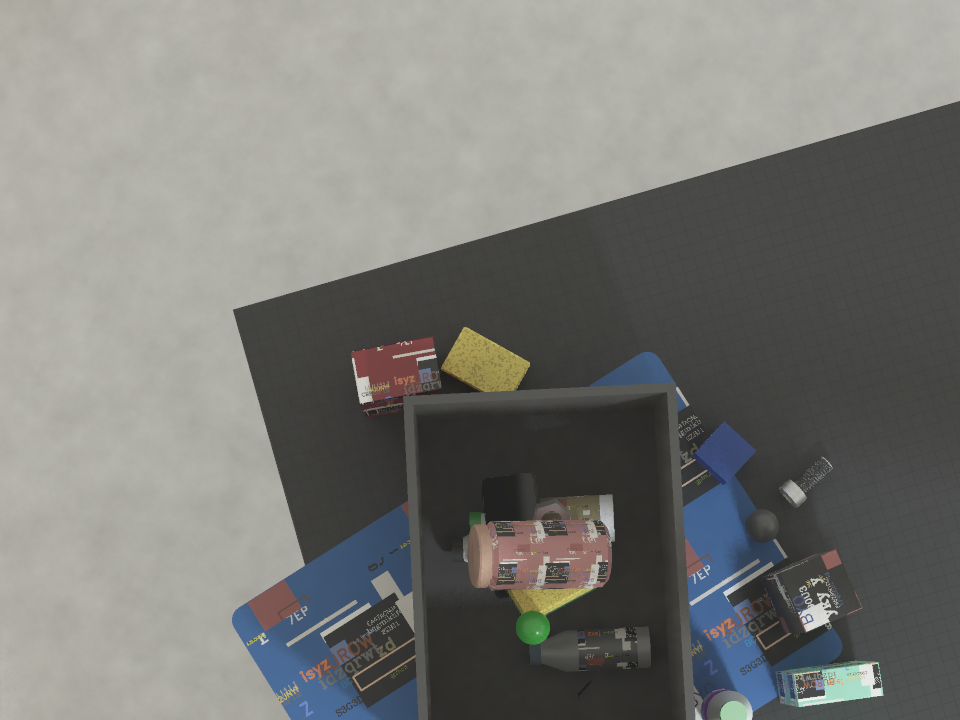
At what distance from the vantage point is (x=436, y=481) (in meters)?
3.059

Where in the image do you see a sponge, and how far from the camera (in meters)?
(484, 364), 3.052 meters

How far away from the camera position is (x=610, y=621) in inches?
119.74

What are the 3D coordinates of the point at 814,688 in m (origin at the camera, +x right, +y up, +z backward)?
(0.368, -0.362, -2.861)

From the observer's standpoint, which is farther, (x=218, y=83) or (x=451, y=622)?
(x=218, y=83)

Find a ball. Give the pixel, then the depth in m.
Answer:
(761, 526), 3.017 m

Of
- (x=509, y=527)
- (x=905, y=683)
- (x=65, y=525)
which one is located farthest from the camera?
(x=65, y=525)

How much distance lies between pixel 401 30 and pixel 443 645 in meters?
1.268

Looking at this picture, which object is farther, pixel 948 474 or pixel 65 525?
pixel 65 525

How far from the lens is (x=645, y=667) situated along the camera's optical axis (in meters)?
3.008

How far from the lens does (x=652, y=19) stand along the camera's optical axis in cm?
398.8

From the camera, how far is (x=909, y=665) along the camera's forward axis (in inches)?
119.69

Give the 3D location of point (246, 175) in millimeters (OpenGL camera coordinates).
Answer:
(-356, 281, -3962)

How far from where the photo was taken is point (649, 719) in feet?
9.938

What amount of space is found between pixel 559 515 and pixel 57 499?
1.194m

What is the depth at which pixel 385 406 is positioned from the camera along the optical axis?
9.761 feet

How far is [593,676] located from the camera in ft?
9.956

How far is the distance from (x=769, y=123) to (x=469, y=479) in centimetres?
113.6

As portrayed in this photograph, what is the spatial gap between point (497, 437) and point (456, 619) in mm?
219
